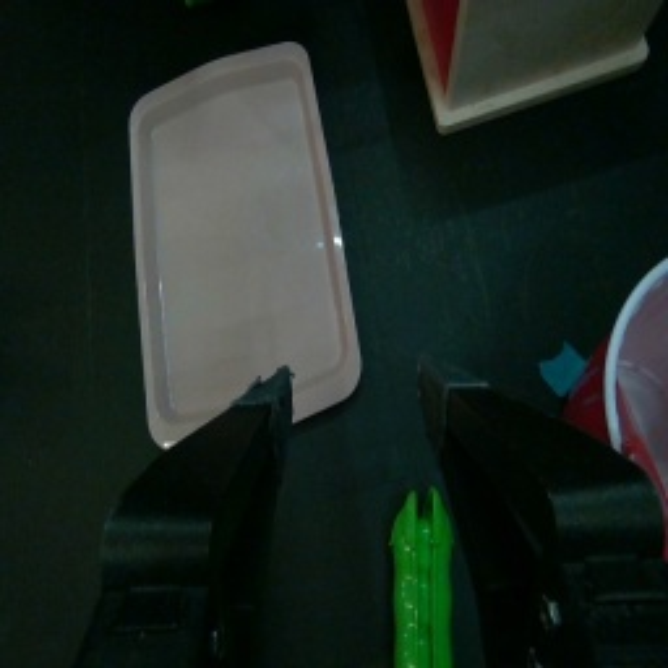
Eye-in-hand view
Query: Any idea how far the tray located at (x=236, y=236) is from the point at (x=243, y=27), in centimeters?
Result: 14.3 centimeters
